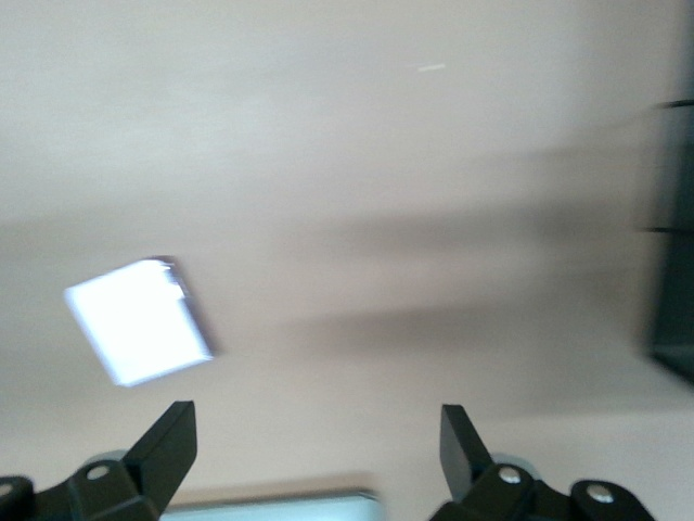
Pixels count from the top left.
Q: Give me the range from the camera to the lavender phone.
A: Approximately 32.4 centimetres
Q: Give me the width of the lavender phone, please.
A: Approximately 9.1 centimetres
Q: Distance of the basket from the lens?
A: Approximately 31.1 centimetres
